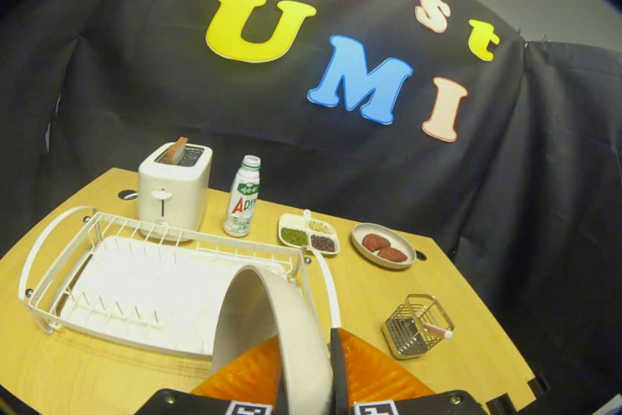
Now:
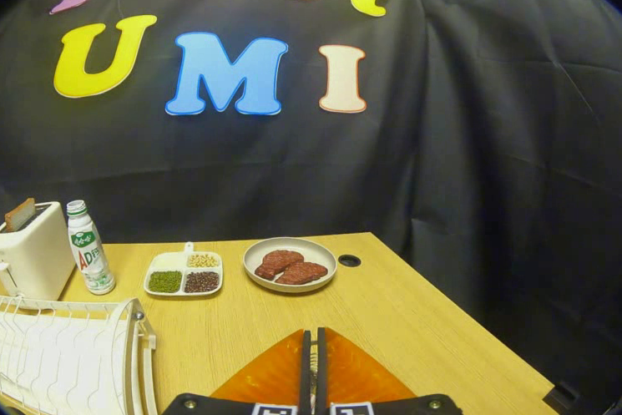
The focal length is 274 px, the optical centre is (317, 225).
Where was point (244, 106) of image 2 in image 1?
[366, 111]
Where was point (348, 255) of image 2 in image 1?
[418, 251]
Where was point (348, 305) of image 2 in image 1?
[420, 285]
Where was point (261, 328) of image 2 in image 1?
[368, 288]
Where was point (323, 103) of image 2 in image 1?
[425, 126]
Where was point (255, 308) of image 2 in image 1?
[362, 272]
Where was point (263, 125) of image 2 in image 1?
[375, 131]
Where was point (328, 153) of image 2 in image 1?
[417, 167]
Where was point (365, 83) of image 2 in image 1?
[461, 118]
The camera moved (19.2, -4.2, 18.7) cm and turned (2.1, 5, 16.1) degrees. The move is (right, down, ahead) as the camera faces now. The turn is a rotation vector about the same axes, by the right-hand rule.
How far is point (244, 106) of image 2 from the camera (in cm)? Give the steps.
Match in image 1: (366, 111)
Lens distortion: too large to triangulate
Estimated depth ≈ 72.8 cm
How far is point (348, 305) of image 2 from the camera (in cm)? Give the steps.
Match in image 1: (420, 285)
Lens distortion: too large to triangulate
Estimated depth ≈ 49.8 cm
